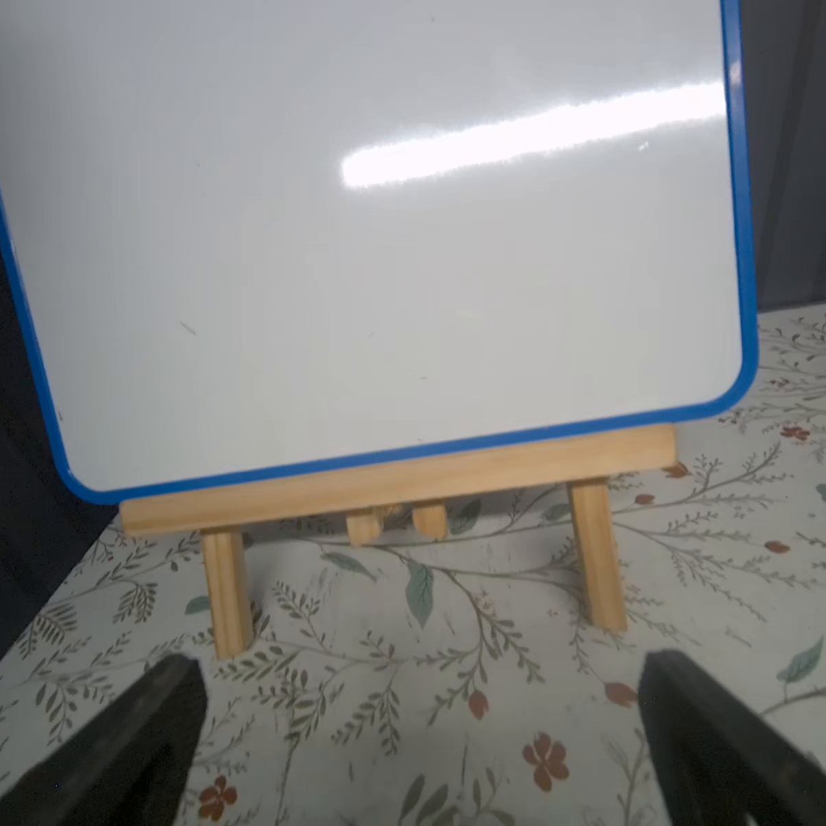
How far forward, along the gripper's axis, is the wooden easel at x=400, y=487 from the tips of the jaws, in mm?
89 millimeters
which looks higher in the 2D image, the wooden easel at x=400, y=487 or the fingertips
The wooden easel at x=400, y=487
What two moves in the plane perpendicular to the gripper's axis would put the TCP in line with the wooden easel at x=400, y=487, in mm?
Left: 6 millimeters / down: 21 millimeters
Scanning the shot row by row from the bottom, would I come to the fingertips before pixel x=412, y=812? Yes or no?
No
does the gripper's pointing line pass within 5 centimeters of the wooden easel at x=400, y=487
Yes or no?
Yes
